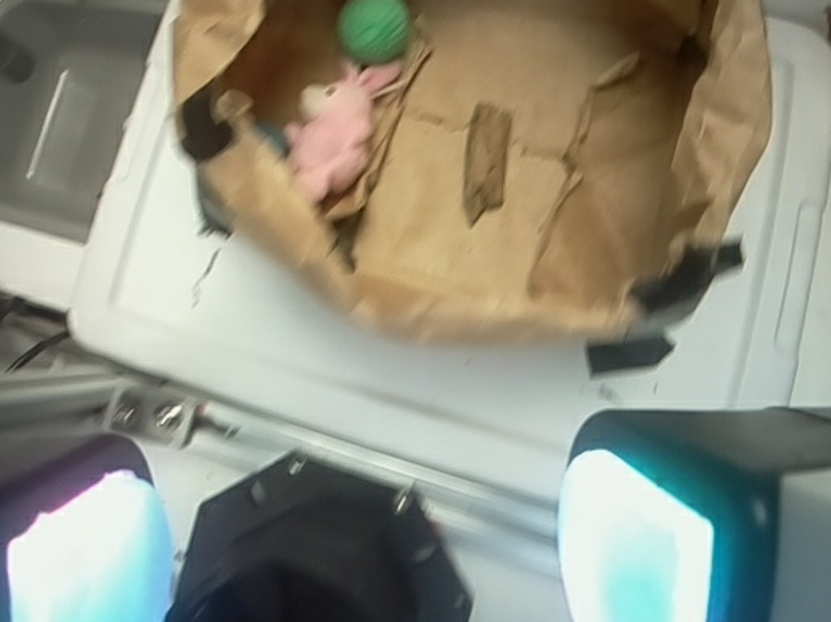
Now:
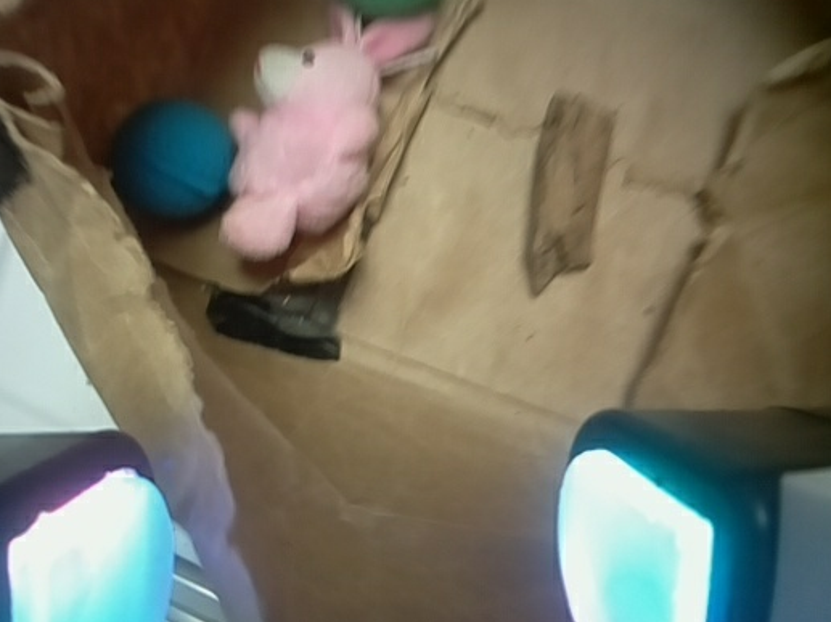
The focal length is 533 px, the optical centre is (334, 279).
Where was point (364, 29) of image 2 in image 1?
[360, 72]
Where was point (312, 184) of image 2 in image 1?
[337, 161]
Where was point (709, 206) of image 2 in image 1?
[570, 162]
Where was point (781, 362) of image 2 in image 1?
[623, 251]
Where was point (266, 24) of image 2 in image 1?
[299, 71]
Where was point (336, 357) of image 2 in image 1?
[354, 270]
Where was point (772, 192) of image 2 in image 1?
[609, 151]
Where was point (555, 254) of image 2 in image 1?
[480, 198]
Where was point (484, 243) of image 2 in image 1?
[439, 195]
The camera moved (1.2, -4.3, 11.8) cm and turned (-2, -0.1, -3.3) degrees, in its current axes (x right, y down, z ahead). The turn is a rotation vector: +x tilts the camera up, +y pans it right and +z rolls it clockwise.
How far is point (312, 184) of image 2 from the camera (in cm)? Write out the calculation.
In image 1: (337, 161)
Lens distortion: small
Without the rotation = (337, 161) rotated by (2, 0.1, 3.3) degrees = (345, 142)
Disparity in y = 142 - 184 = -42 px
Pixels from centre = 142 - 279 = -137 px
Depth = (focal length * move down - pixels from centre * move ahead) / disparity = (533 * (-4.3) - (-137) * 11.8) / (-42) = (-2291.9 - (-1616.6)) / (-42) = -675.3 / (-42) = 16.1 cm
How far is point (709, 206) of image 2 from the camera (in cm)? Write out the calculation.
In image 1: (570, 162)
Lens distortion: too large to triangulate
Depth by eye ~ 16.7 cm
